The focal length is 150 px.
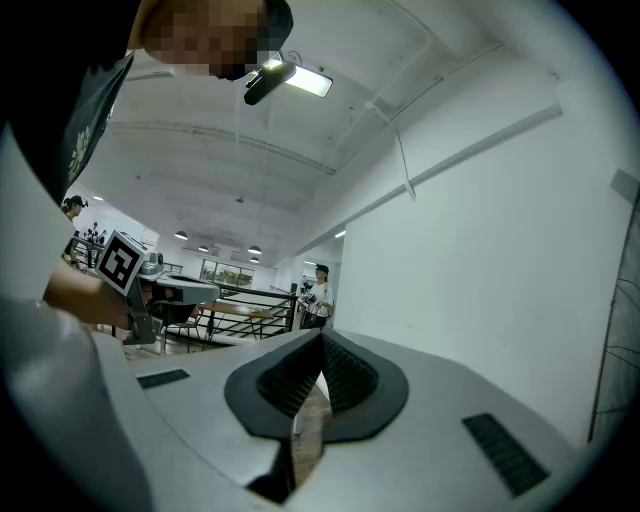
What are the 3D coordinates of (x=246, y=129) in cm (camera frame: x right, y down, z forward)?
(-123.4, -204.8, 190.0)

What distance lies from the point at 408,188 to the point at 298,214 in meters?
3.962

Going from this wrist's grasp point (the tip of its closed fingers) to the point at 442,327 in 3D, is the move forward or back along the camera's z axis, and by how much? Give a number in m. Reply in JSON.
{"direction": "forward", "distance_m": 0.580}

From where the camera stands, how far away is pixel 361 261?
1557 millimetres

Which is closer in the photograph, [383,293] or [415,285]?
[415,285]

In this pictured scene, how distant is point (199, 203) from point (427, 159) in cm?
636.0

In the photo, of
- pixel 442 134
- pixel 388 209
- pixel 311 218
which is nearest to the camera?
pixel 442 134

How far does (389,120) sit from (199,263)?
23.760 ft

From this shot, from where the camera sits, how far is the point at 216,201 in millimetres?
4371

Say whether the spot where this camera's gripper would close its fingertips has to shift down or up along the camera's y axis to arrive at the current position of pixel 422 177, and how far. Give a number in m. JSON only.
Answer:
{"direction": "up", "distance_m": 0.661}

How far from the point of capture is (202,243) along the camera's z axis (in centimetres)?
535.8

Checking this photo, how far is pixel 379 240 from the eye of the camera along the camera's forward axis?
53.85 inches

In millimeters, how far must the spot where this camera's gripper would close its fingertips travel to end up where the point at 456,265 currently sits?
986

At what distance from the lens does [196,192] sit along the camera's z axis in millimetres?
3861

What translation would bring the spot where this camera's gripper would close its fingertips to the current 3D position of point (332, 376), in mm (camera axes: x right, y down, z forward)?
(14, 31, -20)

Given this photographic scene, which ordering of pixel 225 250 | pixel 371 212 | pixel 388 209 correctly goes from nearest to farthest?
pixel 388 209 → pixel 371 212 → pixel 225 250

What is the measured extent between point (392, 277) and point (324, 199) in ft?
7.217

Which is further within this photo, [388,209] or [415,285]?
[388,209]

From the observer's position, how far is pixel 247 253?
562.2 cm

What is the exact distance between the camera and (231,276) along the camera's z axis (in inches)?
205.46

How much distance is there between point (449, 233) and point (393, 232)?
0.489 metres

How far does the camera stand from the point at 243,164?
2872 mm

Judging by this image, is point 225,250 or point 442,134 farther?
point 225,250

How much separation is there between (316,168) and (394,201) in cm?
190.0

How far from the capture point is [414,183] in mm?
1067

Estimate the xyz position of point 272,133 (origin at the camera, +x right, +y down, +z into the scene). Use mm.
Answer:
(-804, -1972, 2008)

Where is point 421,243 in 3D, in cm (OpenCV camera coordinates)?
(70.6, -7.8, 95.7)
